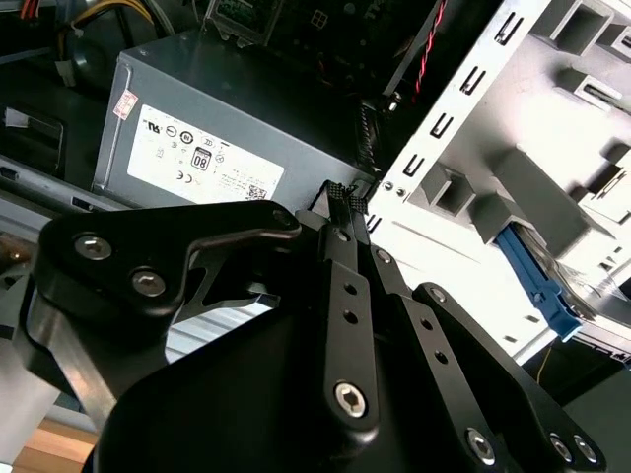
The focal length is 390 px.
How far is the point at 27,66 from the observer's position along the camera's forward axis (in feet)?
1.044

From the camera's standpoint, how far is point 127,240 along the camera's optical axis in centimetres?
7.9

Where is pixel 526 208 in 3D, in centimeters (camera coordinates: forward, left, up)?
(30.1, -16.6, 2.0)

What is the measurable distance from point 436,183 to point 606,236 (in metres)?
0.138

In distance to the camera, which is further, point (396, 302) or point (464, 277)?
point (464, 277)

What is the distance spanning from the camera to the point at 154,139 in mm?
202

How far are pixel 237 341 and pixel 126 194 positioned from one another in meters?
0.178

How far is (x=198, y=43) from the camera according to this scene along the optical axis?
0.245 meters

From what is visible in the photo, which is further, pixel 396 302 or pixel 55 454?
pixel 55 454

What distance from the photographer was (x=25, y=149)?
20.9cm

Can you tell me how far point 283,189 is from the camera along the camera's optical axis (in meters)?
0.214

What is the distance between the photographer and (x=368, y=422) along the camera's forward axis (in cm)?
6.1

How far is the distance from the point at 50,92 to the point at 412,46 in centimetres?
29.6

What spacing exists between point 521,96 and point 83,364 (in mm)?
363

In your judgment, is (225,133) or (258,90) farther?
(258,90)

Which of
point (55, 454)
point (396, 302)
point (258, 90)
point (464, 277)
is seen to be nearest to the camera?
point (396, 302)

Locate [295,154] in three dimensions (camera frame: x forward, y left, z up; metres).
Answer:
(0.203, 0.010, 0.042)

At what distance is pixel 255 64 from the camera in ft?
0.874

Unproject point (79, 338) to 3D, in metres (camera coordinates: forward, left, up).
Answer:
(0.067, 0.041, -0.018)

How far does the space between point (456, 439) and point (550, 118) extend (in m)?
0.351

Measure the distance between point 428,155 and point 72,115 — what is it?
27.9 centimetres

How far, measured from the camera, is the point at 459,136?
0.347m

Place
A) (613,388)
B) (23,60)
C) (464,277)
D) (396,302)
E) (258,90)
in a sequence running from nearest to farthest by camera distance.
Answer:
(396,302) → (258,90) → (23,60) → (464,277) → (613,388)
